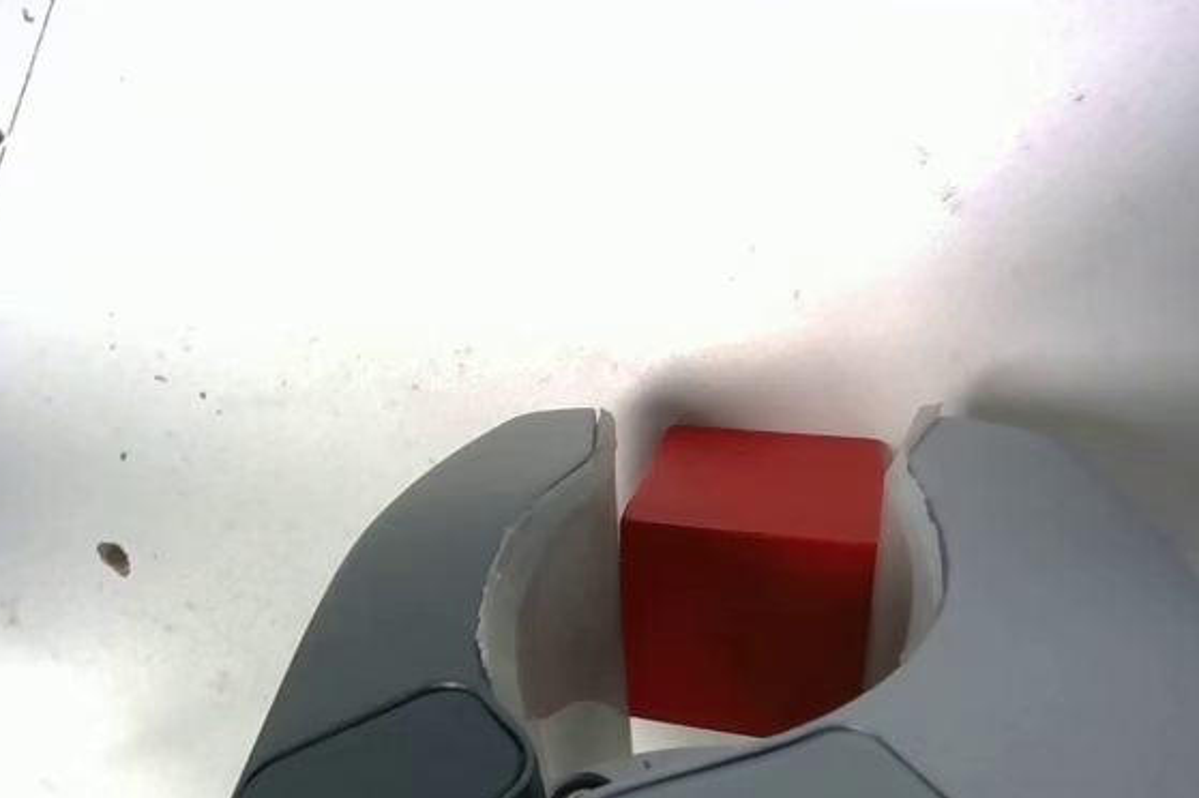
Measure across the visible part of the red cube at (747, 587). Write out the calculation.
Physical size: about 5.3 cm
Opposite edges: (737, 732), (758, 432)
Apparent size = sqrt((758 - 737)^2 + (732 - 432)^2) = 301 px
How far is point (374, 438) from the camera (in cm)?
18.2
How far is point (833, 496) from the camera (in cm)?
13.0
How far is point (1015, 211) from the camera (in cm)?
13.0
